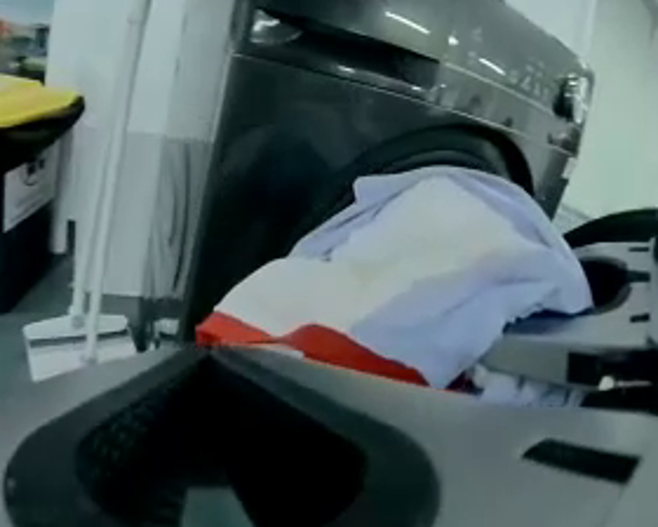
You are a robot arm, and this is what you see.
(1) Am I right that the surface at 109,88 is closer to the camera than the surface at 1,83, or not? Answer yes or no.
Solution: No.
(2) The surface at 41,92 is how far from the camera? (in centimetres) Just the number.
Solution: 55.6
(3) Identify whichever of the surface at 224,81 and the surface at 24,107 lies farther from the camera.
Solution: surface at 24,107
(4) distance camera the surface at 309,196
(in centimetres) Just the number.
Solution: 34.4
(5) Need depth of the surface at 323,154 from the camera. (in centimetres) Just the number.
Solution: 32.3
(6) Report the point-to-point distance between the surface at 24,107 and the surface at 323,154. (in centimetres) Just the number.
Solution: 63.0
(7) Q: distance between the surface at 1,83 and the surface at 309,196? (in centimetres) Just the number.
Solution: 78.8
